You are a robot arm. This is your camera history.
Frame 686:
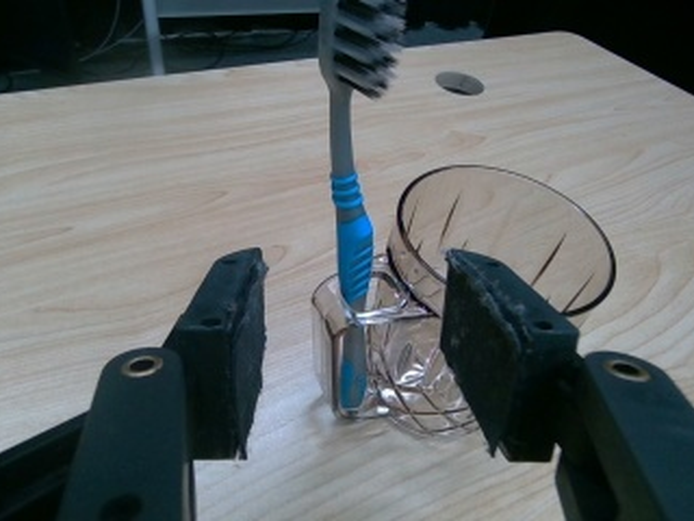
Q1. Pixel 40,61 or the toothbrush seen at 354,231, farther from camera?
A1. My answer is pixel 40,61.

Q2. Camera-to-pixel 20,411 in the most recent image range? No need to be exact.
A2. Close to 20 cm.

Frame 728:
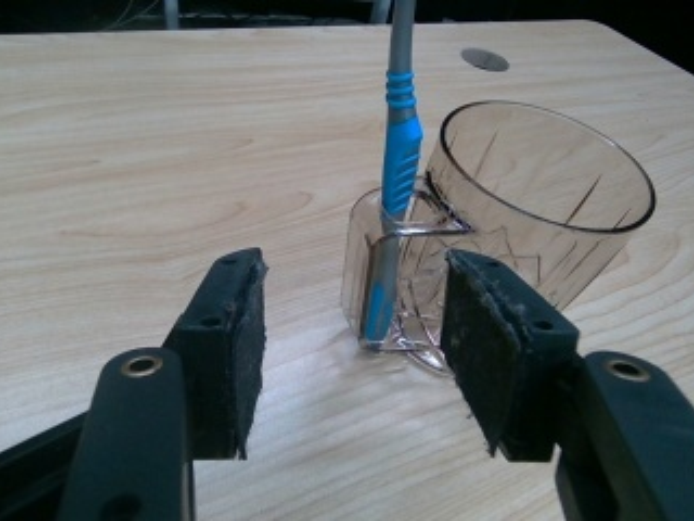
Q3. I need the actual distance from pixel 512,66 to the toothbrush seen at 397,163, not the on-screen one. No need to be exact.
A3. approx 40 cm

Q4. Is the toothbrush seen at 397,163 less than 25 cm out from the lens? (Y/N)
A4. Y.

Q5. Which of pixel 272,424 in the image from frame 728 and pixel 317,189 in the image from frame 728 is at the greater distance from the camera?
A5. Pixel 317,189 in the image from frame 728 is farther.

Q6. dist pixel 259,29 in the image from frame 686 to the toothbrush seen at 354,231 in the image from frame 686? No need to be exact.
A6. It's about 210 cm.

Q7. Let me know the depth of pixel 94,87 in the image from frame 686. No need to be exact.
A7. I'd say 38 cm.

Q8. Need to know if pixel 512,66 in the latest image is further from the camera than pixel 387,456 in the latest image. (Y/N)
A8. Y.

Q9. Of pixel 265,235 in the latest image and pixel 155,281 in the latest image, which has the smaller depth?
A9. Looks like pixel 155,281 in the latest image.

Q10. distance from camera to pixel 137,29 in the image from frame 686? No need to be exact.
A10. Roughly 176 cm.

